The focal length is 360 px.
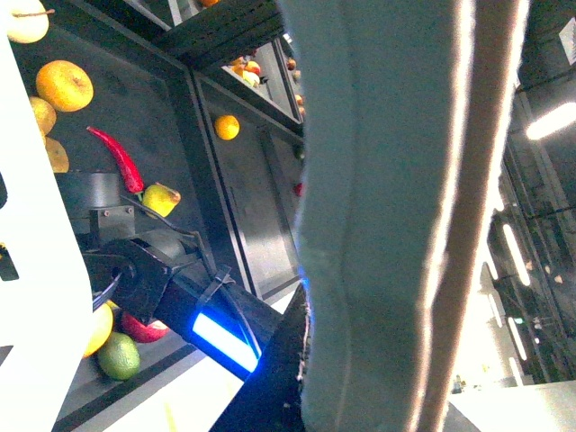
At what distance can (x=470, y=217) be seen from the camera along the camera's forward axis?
5.6 centimetres

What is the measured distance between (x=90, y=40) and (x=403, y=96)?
87.5 cm

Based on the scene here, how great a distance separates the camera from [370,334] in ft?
0.203

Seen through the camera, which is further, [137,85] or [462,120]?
[137,85]

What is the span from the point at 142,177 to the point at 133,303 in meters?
0.515

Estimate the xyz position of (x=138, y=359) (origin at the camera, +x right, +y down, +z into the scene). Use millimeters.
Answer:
(-237, 222, 567)

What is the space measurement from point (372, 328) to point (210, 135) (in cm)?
96.0

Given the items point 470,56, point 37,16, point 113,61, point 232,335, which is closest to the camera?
point 470,56

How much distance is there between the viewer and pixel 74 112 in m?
0.648

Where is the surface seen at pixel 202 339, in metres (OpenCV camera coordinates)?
(-0.071, 0.100, 0.300)

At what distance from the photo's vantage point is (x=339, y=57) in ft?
0.167

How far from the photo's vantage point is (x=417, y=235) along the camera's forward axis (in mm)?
55

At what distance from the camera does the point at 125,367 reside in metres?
0.540

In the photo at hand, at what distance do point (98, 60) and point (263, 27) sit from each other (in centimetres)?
39.7

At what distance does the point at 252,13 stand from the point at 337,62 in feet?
3.051

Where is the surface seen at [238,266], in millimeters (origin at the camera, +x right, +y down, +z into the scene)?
(-124, 118, 905)

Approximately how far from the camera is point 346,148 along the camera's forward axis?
54mm

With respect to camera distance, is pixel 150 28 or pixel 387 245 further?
pixel 150 28

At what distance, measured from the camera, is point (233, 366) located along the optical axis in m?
0.298

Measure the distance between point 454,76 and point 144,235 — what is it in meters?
0.317

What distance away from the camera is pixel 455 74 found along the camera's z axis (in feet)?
0.155

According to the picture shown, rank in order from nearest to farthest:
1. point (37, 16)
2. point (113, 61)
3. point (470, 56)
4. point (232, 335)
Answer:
point (470, 56)
point (232, 335)
point (37, 16)
point (113, 61)
